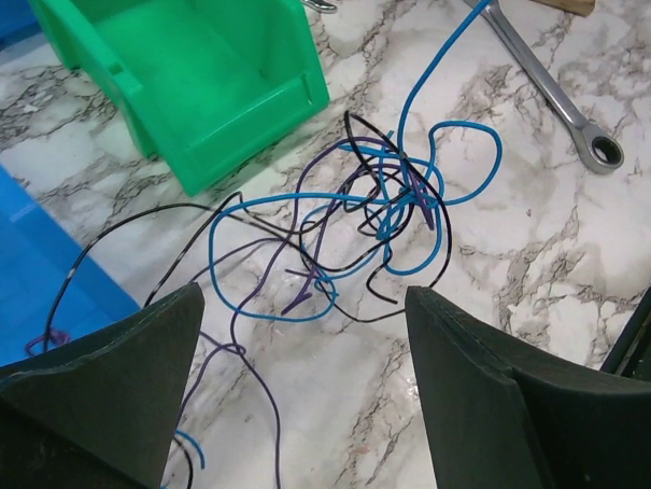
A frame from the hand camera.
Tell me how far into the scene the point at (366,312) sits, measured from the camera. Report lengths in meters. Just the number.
0.275
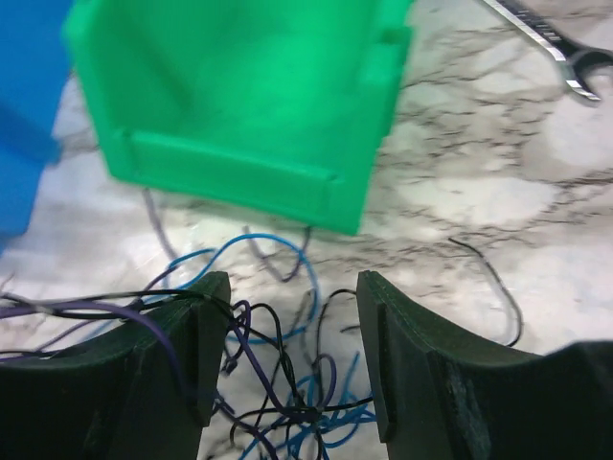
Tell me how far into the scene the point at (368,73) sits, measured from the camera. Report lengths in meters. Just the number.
0.119
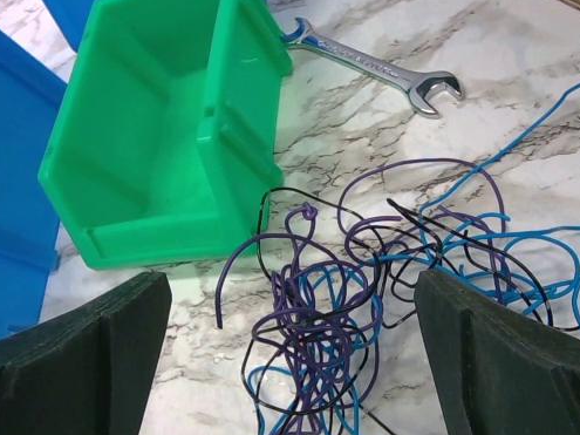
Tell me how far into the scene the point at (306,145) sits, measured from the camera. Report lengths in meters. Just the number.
0.296
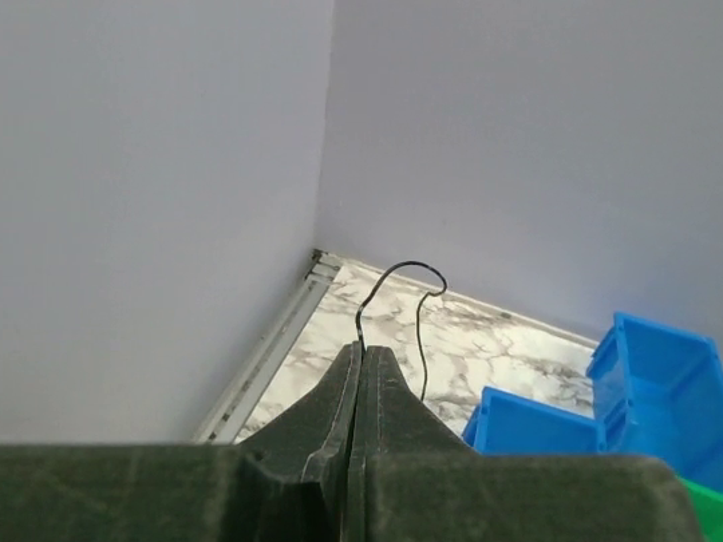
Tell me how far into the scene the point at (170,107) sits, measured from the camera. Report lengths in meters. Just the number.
0.439
